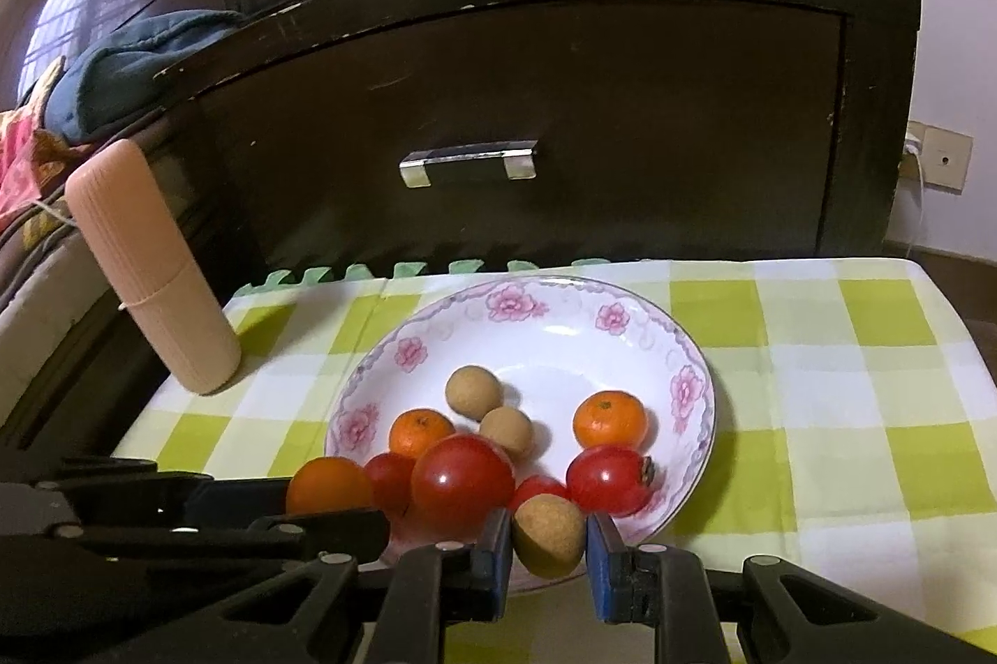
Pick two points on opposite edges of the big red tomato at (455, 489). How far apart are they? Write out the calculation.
Real span ≈ 4.1 cm
Edges: (427, 519), (496, 446)
Apparent span = √((496 − 427)² + (519 − 446)²) = 100 px
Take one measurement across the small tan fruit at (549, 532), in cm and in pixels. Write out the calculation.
Real span ≈ 2.3 cm
Edges: (549, 494), (549, 578)
Apparent span = 578 − 494 = 84 px
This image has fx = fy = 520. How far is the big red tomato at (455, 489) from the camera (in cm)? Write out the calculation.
Depth = focal length × real span ÷ apparent span = 520 × 4.1 ÷ 100 = 21.3 cm
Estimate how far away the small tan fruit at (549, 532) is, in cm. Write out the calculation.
Depth = focal length × real span ÷ apparent span = 520 × 2.3 ÷ 84 = 14.2 cm
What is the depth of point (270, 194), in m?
0.351
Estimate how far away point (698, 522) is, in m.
0.215
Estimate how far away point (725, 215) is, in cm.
30.0
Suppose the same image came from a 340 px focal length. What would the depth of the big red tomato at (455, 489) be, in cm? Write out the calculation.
Depth = focal length × real span ÷ apparent span = 340 × 4.1 ÷ 100 = 13.9 cm
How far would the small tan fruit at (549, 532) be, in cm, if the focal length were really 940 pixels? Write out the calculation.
Depth = focal length × real span ÷ apparent span = 940 × 2.3 ÷ 84 = 25.7 cm
